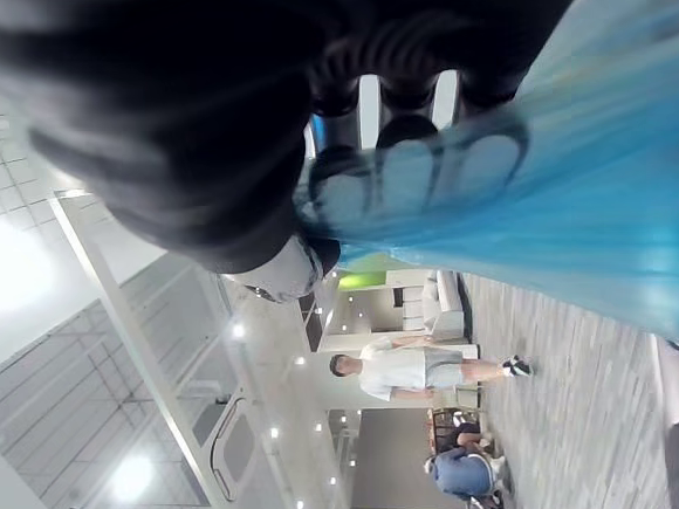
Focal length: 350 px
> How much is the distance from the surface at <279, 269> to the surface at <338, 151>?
The distance is about 3.4 centimetres.
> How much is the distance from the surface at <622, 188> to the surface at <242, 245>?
The distance is about 8.9 centimetres.
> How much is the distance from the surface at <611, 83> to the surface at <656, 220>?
The distance is about 3.4 centimetres.
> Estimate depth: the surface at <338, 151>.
9.2 centimetres.
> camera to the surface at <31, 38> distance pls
3.7 centimetres from the camera.
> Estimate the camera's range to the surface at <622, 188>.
Approximately 8.5 centimetres.
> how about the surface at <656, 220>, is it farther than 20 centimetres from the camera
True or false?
false
